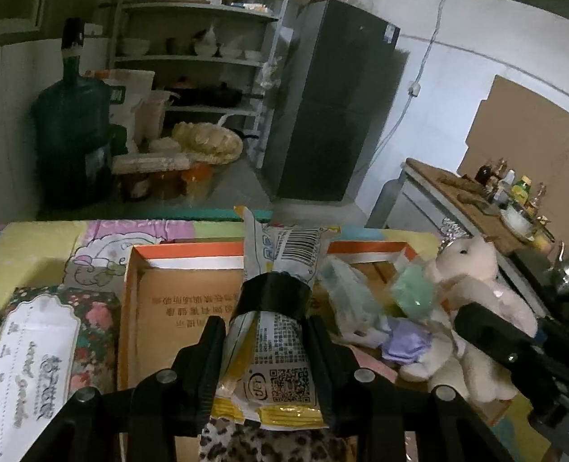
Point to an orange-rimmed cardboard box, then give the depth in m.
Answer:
(179, 293), 0.216 m

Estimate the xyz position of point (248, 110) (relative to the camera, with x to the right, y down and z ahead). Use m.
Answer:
(-0.240, -0.841, 1.774)

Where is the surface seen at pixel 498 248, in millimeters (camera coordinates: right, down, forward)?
(683, 41, 685)

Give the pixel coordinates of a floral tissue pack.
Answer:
(40, 365)

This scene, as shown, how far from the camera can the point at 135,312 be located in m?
0.183

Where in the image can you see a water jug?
(71, 135)

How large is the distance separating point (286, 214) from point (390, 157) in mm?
914

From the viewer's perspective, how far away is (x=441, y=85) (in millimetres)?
1401

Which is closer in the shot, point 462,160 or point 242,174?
point 242,174

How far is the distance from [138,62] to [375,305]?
196.8 centimetres

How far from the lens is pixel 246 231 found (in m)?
0.145

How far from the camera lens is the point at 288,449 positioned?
0.113 metres

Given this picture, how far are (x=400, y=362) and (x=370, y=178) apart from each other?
2157 mm

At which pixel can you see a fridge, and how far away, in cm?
[337, 103], 171.5 cm

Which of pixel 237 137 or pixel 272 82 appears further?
pixel 272 82

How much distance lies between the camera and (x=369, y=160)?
2.168 meters

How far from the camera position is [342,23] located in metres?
1.310

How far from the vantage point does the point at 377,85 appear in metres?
1.700

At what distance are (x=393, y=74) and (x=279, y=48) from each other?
864 mm

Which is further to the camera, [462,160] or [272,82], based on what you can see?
[272,82]

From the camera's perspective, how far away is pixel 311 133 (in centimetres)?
180.3

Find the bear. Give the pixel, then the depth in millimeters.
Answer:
[468, 284], 124 millimeters
